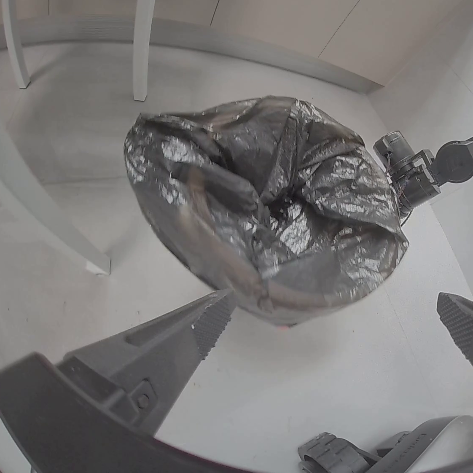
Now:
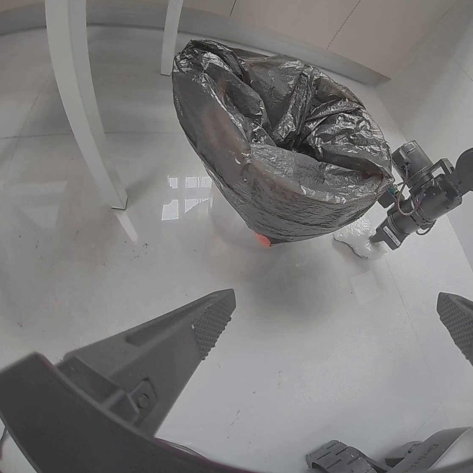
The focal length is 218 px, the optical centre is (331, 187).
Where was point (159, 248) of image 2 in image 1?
[152, 314]
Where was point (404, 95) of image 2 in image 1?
[398, 104]
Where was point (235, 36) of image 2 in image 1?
[216, 46]
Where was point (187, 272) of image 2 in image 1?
hidden
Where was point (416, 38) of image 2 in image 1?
[411, 45]
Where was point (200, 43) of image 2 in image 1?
[160, 111]
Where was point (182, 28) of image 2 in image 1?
[156, 41]
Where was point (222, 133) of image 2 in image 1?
[205, 256]
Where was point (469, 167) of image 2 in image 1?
moved
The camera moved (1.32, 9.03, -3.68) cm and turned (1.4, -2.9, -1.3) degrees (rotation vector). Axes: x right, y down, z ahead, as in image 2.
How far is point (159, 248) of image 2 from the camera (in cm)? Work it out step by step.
In image 1: (152, 314)
Lens distortion: too large to triangulate
Estimated depth ≈ 28.0 cm
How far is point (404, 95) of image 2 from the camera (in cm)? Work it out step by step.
In image 1: (398, 104)
Lens distortion: too large to triangulate
Estimated depth ≈ 97.5 cm
